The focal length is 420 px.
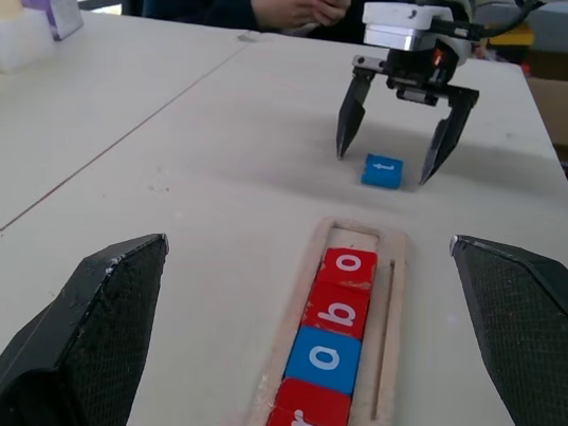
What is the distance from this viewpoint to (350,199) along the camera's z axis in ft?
1.046

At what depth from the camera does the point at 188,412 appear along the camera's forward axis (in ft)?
0.585

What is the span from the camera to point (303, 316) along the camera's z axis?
0.218 m

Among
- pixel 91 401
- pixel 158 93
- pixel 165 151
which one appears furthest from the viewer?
pixel 158 93

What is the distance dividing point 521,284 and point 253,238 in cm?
20.7

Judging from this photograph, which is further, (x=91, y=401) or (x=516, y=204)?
(x=516, y=204)

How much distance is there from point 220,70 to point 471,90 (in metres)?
0.314

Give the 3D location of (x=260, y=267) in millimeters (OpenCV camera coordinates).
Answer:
(-14, 34, 253)

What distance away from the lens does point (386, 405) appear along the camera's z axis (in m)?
0.185

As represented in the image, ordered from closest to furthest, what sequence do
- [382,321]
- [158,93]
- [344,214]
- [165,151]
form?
[382,321], [344,214], [165,151], [158,93]

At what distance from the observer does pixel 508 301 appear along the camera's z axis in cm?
8.1

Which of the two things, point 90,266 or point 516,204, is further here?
point 516,204

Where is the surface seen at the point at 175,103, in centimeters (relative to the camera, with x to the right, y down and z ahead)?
(-11.5, -11.5, 43.5)

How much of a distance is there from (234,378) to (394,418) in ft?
0.243

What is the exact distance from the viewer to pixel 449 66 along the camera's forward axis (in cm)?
31.8

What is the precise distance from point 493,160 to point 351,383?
28.6 cm

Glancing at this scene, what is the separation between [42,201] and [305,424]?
234mm

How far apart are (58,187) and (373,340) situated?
0.803ft

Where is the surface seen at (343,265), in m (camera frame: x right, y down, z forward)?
(0.035, 0.032, 0.247)

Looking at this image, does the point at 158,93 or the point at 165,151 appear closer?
the point at 165,151

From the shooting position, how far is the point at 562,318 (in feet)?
0.218

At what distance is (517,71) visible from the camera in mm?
624

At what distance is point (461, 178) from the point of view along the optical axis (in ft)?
1.173
